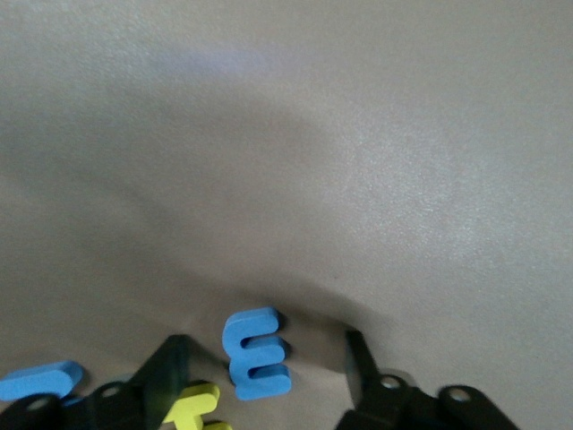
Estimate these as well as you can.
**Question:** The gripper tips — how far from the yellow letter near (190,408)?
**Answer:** roughly 1.6 in

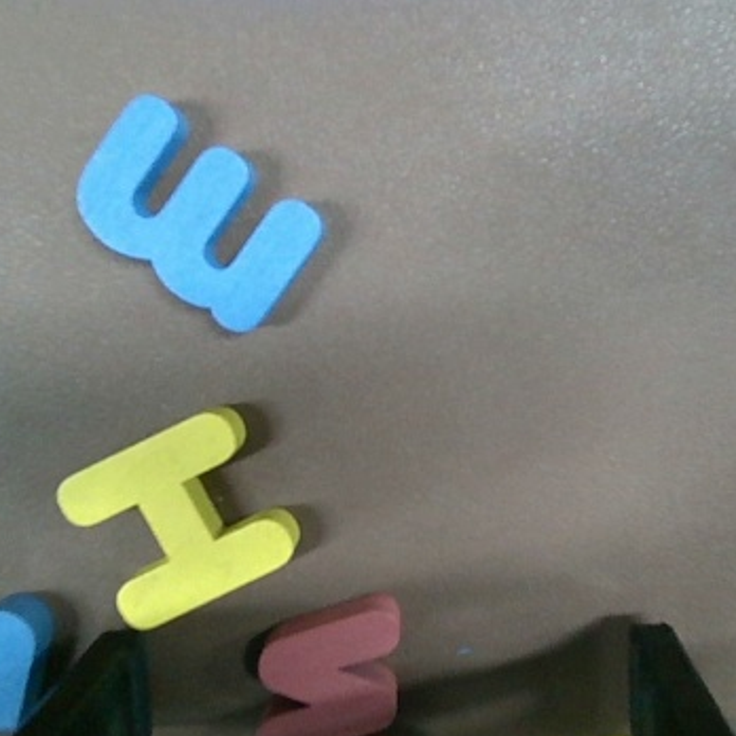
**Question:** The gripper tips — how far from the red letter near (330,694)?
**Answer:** roughly 0.9 in

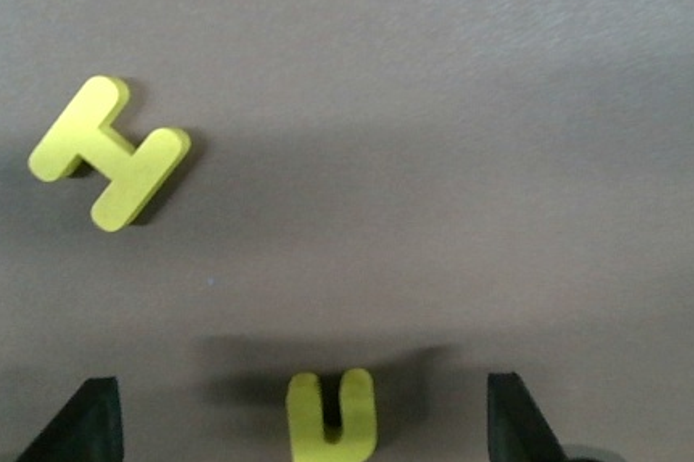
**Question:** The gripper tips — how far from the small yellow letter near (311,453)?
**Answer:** roughly 0.8 in

